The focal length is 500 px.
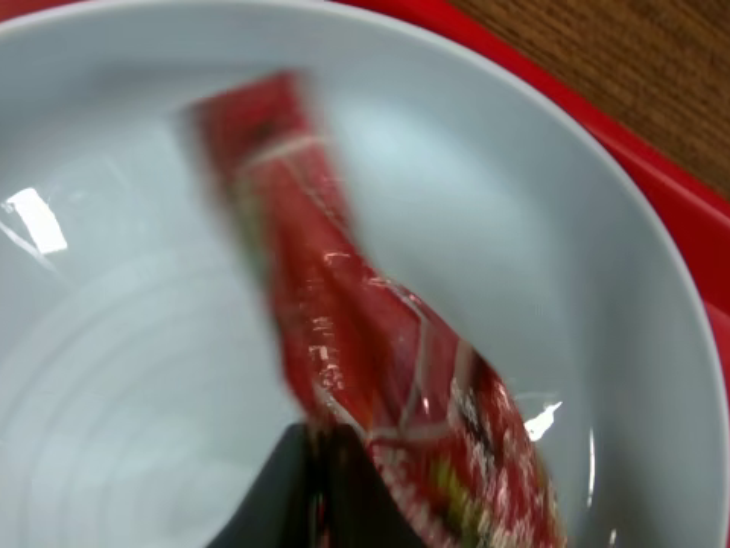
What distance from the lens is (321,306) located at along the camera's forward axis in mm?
93

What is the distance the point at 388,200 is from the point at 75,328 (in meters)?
0.063

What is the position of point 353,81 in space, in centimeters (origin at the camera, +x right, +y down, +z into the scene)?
(-0.2, -3.3, 8.5)

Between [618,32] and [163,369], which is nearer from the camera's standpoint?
[163,369]

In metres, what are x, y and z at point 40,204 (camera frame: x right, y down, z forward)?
(-0.057, -0.012, 0.082)

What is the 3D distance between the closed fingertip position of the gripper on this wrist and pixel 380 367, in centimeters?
2.0

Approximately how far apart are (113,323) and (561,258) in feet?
0.286

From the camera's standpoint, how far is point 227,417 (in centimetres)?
9.5

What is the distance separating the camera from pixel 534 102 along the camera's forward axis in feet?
0.274

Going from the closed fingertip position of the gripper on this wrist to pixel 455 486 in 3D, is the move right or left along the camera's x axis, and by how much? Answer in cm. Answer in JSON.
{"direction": "right", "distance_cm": 2.6}

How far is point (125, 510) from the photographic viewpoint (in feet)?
0.299

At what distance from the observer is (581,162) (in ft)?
0.294

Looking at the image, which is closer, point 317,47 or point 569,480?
point 317,47

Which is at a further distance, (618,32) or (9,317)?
(618,32)

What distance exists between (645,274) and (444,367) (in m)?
0.041

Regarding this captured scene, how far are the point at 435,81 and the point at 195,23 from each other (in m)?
0.039

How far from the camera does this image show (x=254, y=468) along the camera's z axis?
0.322ft

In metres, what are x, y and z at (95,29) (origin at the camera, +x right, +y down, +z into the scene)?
(-0.039, -0.035, 0.067)

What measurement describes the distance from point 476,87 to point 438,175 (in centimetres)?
1.8

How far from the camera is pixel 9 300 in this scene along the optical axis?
82 millimetres

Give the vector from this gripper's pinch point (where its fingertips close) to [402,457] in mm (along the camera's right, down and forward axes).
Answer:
(16, 1, 0)

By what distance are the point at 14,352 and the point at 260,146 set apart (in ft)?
0.190

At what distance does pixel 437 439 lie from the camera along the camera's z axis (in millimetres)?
97

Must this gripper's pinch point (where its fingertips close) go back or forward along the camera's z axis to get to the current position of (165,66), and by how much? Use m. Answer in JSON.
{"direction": "back", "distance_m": 0.018}

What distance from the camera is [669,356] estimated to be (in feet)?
0.322
